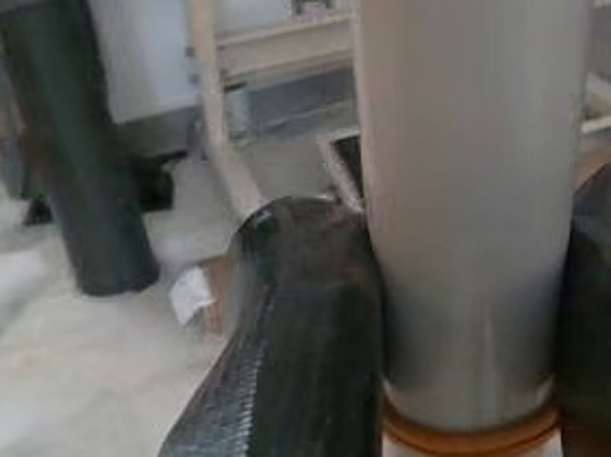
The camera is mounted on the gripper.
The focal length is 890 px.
Input: The surface at (x=75, y=175): less than 20 inches from camera?
Output: nope
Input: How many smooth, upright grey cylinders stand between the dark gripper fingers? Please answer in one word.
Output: One
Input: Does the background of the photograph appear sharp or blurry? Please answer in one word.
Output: Blurry
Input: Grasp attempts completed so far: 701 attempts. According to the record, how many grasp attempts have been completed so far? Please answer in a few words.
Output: 701 attempts
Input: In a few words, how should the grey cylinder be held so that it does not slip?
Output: Firmly, from both sides
Input: In this picture, how far from the camera is the spot at (x=459, y=177)?
Output: 3.0 inches
Input: What's the camera's distance to the surface at (x=390, y=249)?
Output: 3.4 inches
Input: Looking at this photo, would you say the surface at (x=472, y=218) is nearer to the camera than the surface at (x=44, y=16)?
Output: yep
